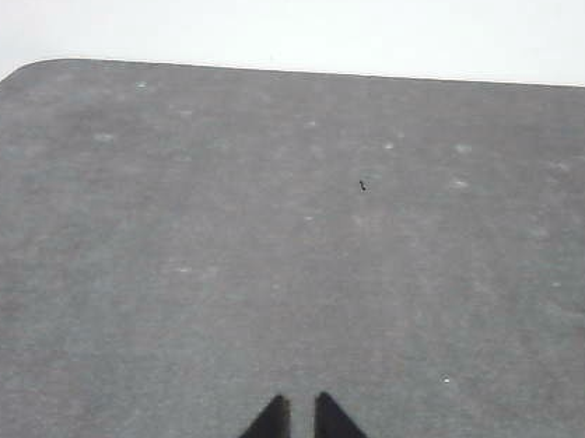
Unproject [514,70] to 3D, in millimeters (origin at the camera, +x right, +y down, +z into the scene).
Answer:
(247, -165, 719)

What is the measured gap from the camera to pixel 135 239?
0.396 metres

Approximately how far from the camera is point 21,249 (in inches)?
14.97

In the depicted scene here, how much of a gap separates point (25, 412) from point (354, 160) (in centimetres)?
32.7

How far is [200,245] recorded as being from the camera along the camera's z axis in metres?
0.395

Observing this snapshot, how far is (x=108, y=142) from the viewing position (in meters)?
0.528

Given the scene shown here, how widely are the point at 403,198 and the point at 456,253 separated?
0.255 feet

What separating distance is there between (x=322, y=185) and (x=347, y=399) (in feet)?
0.723

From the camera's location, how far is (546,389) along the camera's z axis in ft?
0.972

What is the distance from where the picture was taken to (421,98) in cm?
66.2

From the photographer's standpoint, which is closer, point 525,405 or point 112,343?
point 525,405

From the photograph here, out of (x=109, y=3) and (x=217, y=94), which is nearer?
(x=217, y=94)

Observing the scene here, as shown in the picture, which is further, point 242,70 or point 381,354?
point 242,70

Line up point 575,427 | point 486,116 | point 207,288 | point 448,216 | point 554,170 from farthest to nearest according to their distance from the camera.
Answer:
point 486,116 → point 554,170 → point 448,216 → point 207,288 → point 575,427

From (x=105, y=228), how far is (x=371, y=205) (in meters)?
0.182

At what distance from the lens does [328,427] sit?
10.3 centimetres

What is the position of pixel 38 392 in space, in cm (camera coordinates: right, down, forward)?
(-11.3, 7.7, 28.1)

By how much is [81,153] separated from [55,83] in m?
0.176

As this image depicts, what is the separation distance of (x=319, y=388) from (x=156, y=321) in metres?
0.095

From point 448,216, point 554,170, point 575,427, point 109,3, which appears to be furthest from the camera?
point 109,3

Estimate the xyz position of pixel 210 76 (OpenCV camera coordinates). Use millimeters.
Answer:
(-87, -152, 692)

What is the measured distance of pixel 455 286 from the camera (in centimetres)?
36.9

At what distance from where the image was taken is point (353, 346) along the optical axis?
1.043 ft
